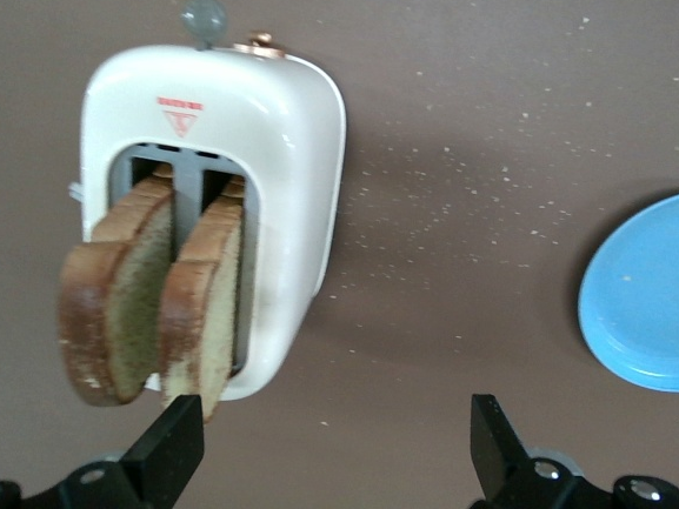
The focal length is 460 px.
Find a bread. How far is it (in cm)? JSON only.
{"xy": [113, 274], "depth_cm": 20.2}
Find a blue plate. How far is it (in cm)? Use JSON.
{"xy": [660, 290], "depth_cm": 41.5}
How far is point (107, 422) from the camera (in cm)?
52.6
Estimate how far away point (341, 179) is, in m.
0.41
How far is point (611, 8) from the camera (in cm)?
34.8
